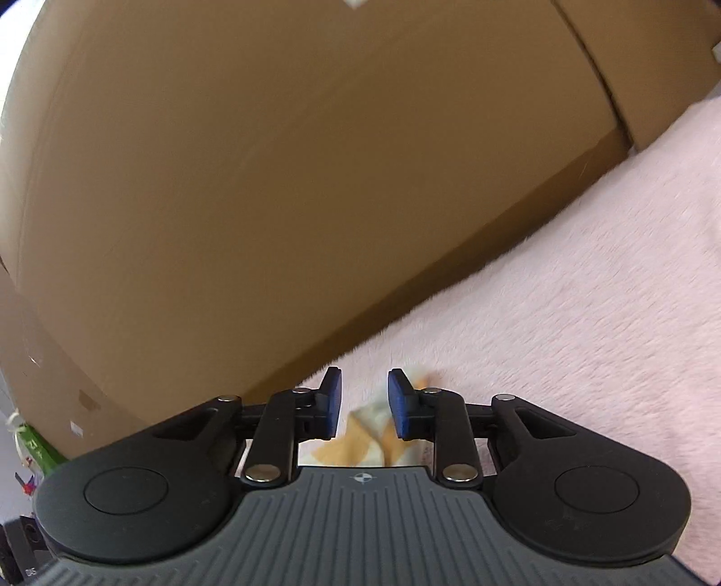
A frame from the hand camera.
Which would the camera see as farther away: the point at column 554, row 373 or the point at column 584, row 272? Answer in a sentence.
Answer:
The farther one is the point at column 584, row 272.
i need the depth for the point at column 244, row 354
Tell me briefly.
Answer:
Maybe 327 millimetres.
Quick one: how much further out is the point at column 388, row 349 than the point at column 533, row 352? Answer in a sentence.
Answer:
I'd say 96 millimetres.
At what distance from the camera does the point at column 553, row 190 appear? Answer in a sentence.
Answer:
It's 223 millimetres away.
